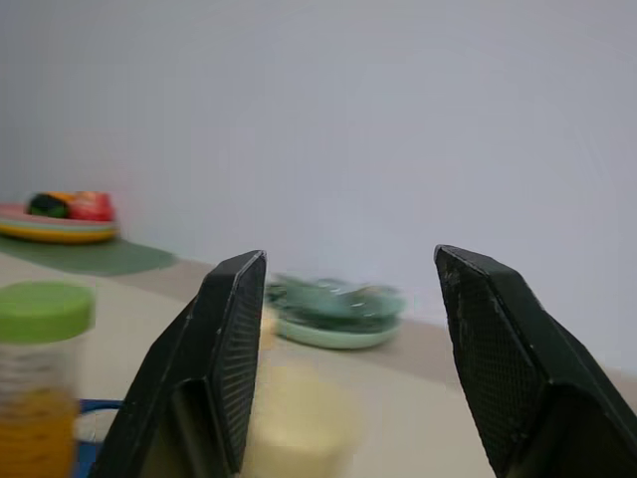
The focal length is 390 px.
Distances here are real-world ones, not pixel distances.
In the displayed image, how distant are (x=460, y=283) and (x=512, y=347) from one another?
0.075 feet

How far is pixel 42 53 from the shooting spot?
0.801 metres

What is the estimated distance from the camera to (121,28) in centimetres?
75.9

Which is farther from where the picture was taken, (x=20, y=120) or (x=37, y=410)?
(x=20, y=120)

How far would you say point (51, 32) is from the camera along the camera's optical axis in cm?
79.2

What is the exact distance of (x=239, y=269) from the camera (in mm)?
79

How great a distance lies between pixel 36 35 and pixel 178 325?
1.011 meters

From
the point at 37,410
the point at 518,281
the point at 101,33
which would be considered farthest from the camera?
the point at 101,33

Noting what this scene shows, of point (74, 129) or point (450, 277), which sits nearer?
point (450, 277)

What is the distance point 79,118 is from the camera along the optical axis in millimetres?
789

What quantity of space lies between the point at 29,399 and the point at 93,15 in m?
0.868

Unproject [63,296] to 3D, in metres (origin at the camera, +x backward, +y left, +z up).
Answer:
(-0.138, 0.088, -0.021)

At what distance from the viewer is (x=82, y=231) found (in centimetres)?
68.8

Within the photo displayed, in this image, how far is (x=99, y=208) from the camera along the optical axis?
28.86 inches

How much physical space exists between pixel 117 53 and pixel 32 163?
308 millimetres

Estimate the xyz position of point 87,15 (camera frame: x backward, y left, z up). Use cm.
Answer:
(-77.1, 44.8, 44.0)

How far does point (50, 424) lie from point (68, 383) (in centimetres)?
1.6

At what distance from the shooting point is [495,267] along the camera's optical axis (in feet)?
0.251

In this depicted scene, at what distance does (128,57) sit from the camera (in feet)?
2.494

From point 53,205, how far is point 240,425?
0.773 metres

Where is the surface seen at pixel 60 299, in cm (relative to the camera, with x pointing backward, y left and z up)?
(-13.7, 8.9, -2.2)

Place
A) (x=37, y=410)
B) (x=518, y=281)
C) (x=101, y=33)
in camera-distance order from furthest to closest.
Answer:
(x=101, y=33), (x=37, y=410), (x=518, y=281)

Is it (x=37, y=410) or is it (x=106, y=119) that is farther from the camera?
(x=106, y=119)
